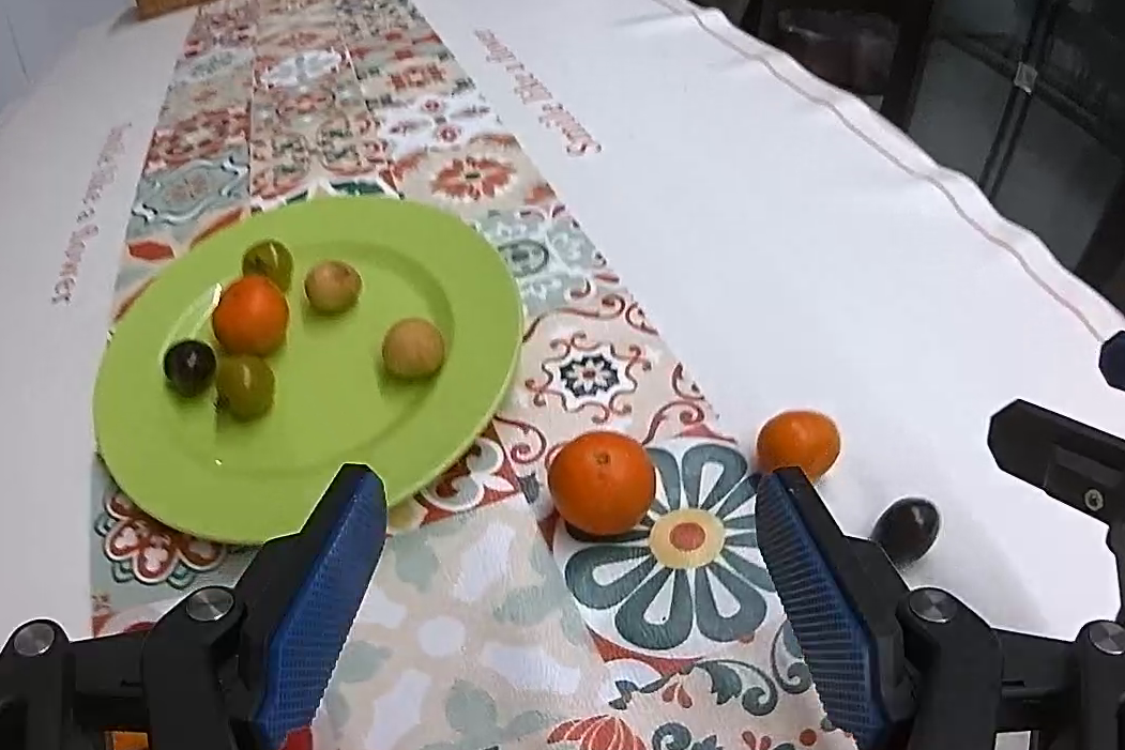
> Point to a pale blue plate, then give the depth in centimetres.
not visible
> Find the green plate and give the pixel.
(365, 435)
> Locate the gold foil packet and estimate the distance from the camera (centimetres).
not visible
> Is the orange @ (603, 484)'s width under 2cm?
no
> So how far away from us is the flower-patterned runner @ (472, 649) in this picture? Roughly is fine.
21cm
